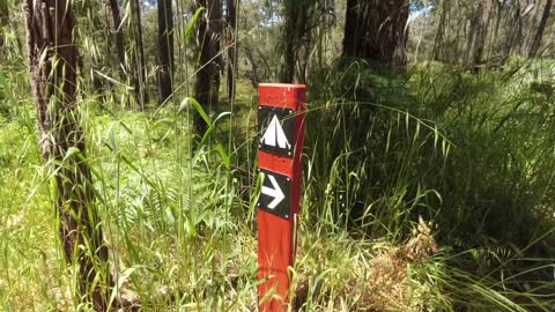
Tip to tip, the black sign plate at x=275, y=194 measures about 10.0 centimeters.
